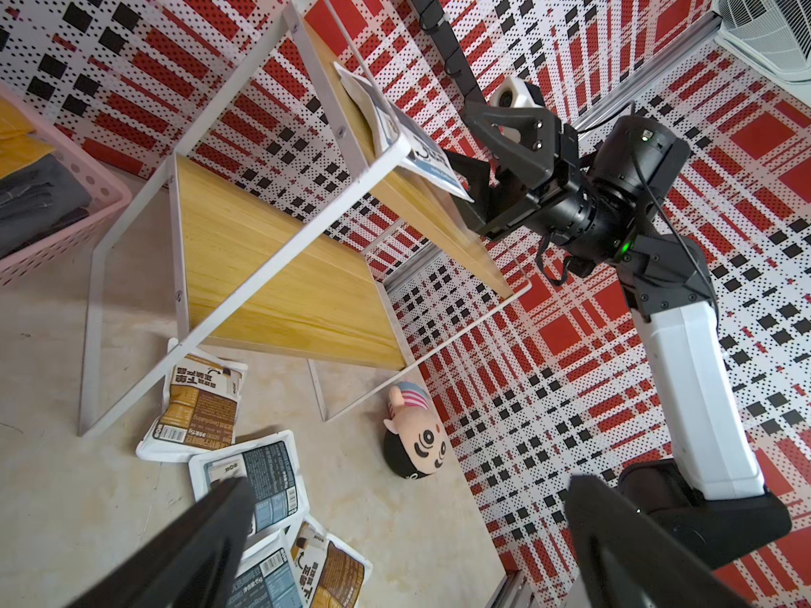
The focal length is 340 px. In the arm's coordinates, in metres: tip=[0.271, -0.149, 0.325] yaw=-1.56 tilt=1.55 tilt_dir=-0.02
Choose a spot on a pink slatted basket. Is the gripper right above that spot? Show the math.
Pink slatted basket: pixel (9, 267)
Spot straight below the gripper: below the picture
Error right in the picture ≈ -0.195 m
Error up in the picture ≈ 0.188 m
Picture right, in the arm's axes = (cos(yaw), sin(yaw)) = (cos(-1.56), sin(-1.56)) = (0.011, -1.000)
Picture up, in the arm's axes = (-sin(yaw), cos(yaw)) = (1.000, 0.011)
Move = error right × picture right + error up × picture up = -0.195 × (0.011, -1.000) + 0.188 × (1.000, 0.011) = (0.186, 0.197) m
Goal = tip + move = (0.271, -0.149) + (0.186, 0.197) = (0.457, 0.048) m
Length of the move = √(0.186² + 0.197²) = 0.271 m
Lined up (within 0.02 m)? 0.271 ≥ 0.02, so no
